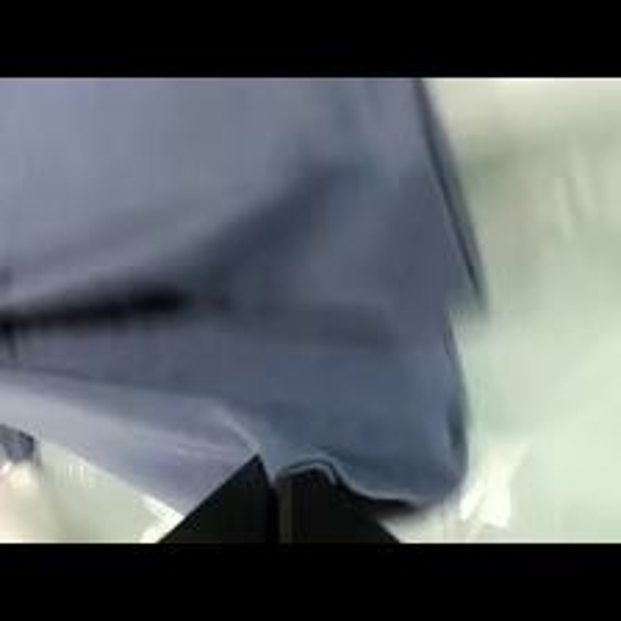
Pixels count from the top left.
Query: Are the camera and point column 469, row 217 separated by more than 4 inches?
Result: Yes.
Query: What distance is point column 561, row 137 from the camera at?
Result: Its depth is about 6.2 inches.
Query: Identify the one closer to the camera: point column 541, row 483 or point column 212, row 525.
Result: Point column 212, row 525 is nearer.
